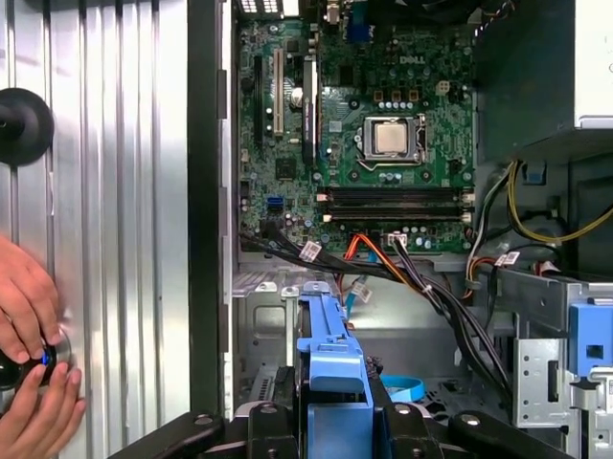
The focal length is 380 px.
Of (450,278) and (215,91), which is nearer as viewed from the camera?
(215,91)

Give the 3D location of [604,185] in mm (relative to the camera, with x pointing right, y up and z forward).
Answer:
(282, 45, 355)

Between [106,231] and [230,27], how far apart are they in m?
0.274

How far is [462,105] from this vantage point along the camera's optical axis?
0.394 m

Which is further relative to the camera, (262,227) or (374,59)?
(374,59)

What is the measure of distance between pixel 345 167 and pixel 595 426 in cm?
28.8

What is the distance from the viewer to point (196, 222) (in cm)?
23.9

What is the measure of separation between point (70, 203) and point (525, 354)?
1.489 ft

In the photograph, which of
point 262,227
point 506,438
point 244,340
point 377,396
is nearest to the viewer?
point 506,438

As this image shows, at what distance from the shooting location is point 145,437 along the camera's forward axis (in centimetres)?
9.4

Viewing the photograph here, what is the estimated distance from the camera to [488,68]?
0.375 metres

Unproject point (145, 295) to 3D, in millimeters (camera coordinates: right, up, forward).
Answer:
(-178, -68, 416)

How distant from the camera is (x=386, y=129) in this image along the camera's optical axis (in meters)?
0.390

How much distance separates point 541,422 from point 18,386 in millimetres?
461

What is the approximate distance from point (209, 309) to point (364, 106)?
0.266m

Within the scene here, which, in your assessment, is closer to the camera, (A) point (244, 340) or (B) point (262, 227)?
(B) point (262, 227)

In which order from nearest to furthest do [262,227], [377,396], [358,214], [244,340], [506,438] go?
[506,438]
[377,396]
[262,227]
[358,214]
[244,340]

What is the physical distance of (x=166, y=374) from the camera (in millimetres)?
418

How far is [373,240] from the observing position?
366mm

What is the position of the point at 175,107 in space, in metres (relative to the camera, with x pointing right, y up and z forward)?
(-0.144, 0.139, 0.414)

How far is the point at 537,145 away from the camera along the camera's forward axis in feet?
1.013

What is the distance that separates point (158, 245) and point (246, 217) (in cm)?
10.8

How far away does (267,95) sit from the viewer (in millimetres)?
391
